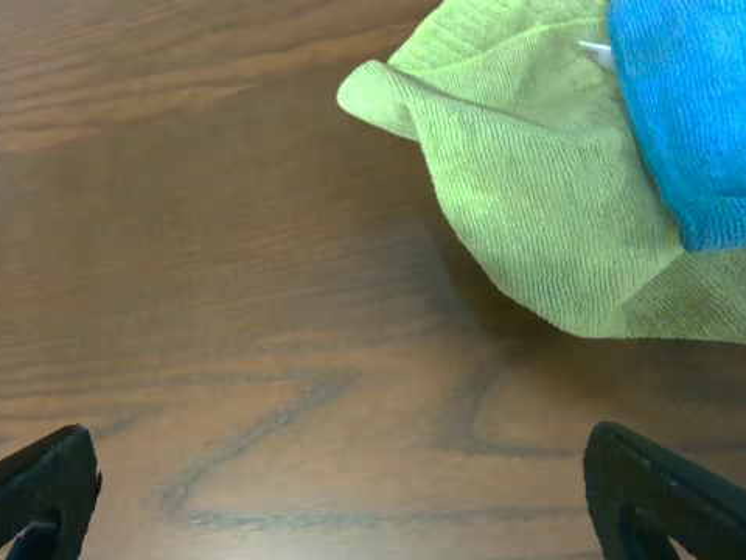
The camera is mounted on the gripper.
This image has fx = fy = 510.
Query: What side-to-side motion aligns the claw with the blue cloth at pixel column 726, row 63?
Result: Right: 151 mm
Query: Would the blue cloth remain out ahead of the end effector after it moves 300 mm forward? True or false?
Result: False
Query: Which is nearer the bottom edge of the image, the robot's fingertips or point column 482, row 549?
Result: Point column 482, row 549
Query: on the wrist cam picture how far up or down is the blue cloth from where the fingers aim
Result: Up: 67 mm
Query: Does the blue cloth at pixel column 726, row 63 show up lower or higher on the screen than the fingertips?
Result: Higher
